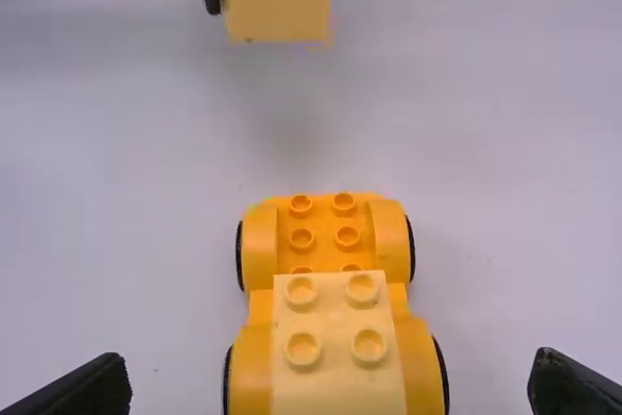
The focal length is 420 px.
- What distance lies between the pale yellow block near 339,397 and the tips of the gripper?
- About 8 mm
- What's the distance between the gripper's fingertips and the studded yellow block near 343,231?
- About 60 mm
